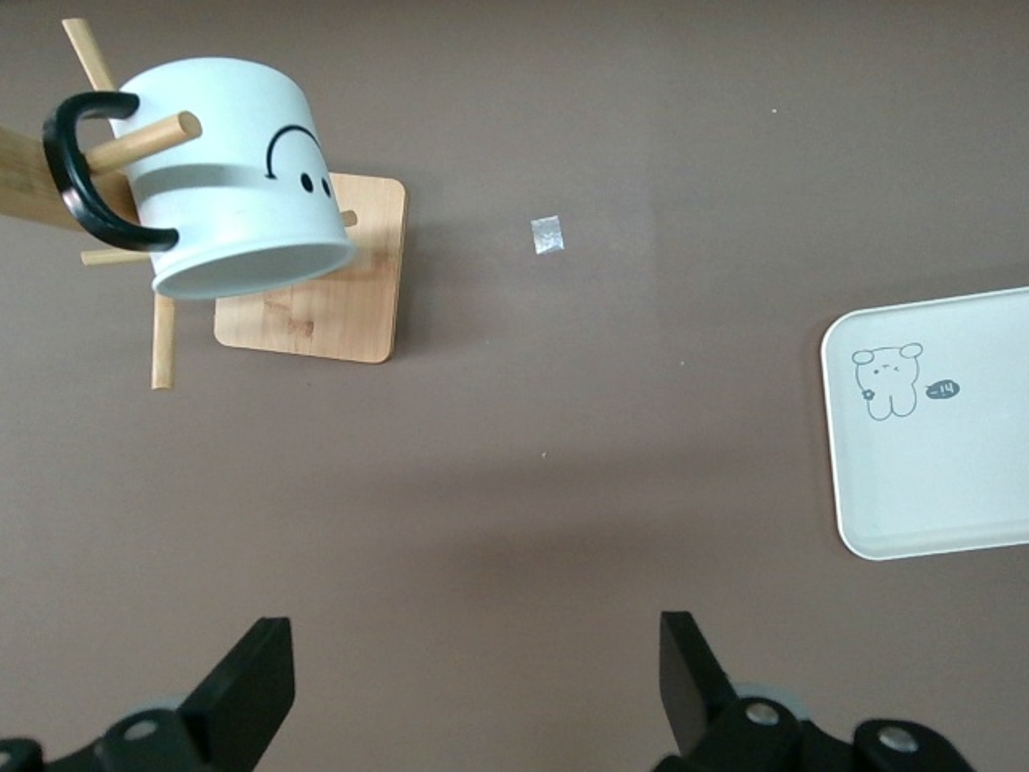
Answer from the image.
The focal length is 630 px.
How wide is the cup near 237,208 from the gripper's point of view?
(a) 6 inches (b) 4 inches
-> b
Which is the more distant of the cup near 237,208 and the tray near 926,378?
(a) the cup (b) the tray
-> b
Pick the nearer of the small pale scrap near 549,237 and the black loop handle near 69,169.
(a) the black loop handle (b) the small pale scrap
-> a
